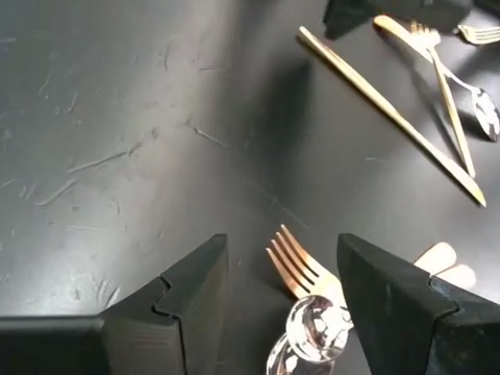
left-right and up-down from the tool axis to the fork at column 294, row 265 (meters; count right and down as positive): 0.015, 0.060
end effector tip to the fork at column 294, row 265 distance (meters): 0.106
